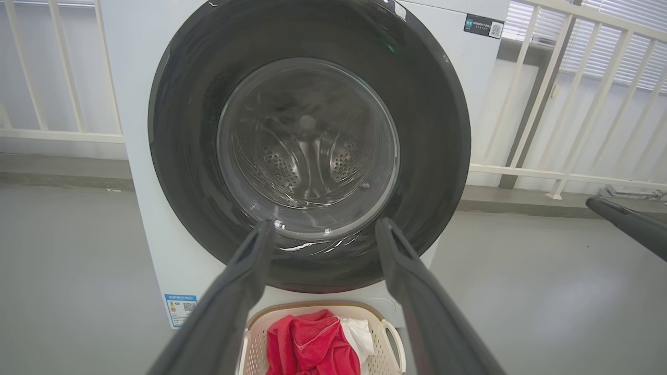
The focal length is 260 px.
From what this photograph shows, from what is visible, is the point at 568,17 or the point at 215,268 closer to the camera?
the point at 215,268

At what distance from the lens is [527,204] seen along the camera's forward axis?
1473mm

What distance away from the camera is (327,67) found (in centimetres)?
37.7

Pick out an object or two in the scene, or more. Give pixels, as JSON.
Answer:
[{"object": "steel drum", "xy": [307, 155]}, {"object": "white railing", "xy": [547, 103]}]

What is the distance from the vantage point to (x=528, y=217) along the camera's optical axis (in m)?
1.512

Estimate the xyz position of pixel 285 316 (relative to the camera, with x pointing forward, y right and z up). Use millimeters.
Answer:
(522, -101, -243)

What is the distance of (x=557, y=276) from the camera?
3.401 ft

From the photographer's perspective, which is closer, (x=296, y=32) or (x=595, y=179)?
(x=296, y=32)

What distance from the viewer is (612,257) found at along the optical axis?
1.235 metres

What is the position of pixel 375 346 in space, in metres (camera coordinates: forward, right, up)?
(0.553, 0.090, -0.325)

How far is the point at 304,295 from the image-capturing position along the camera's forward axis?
1.865 ft

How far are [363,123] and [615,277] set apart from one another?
1466 millimetres

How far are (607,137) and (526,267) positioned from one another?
1150mm

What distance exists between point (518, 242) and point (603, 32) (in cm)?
122.8

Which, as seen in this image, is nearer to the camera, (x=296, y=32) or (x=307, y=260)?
(x=296, y=32)

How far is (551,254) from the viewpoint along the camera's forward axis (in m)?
1.181

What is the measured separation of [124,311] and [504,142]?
1.845 meters

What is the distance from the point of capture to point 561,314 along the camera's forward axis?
0.840m
